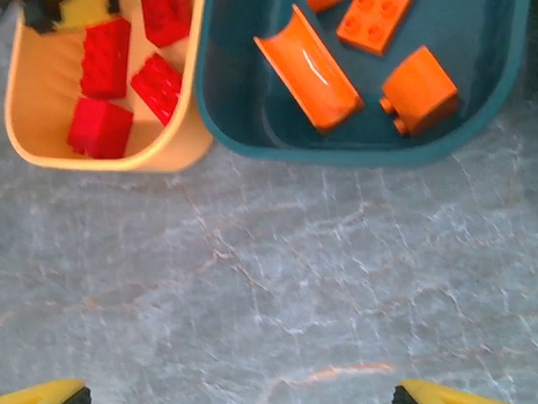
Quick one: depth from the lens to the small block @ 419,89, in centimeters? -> 24.2 centimeters.
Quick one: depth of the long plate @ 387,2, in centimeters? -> 26.9 centimeters.
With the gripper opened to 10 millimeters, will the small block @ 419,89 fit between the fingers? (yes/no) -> No.
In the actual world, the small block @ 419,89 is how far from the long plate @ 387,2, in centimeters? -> 6.7 centimeters.
